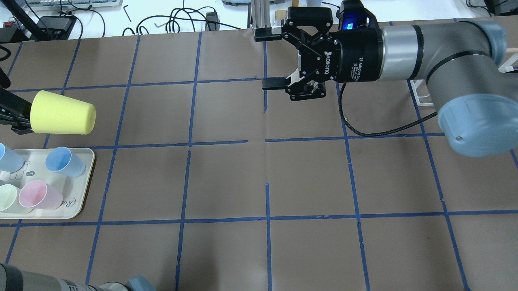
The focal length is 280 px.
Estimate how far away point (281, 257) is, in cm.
74.1
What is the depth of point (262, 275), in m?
0.721
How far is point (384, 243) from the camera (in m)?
0.744
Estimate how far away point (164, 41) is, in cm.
108.5
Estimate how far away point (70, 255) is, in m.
0.771
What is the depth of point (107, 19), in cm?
126.8
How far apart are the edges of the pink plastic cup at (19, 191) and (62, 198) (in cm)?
10.2
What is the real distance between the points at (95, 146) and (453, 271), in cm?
107.8
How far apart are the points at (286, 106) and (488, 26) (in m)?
0.611
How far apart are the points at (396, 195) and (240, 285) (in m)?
0.491
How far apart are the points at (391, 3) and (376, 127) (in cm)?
66.9
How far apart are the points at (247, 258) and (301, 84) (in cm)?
50.6
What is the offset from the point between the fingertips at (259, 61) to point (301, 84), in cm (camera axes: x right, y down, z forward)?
6.6, 3.4, 1.0
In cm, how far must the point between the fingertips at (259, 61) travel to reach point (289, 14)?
8.8
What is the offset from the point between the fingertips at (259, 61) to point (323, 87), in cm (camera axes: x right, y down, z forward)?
10.3, 3.4, 2.8
